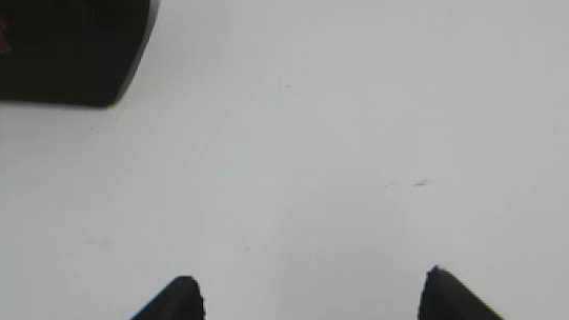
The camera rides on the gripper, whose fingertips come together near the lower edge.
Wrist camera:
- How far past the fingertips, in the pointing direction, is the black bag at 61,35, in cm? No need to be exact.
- 30 centimetres
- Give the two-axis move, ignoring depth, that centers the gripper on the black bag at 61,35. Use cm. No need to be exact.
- left: 18 centimetres, up: 3 centimetres
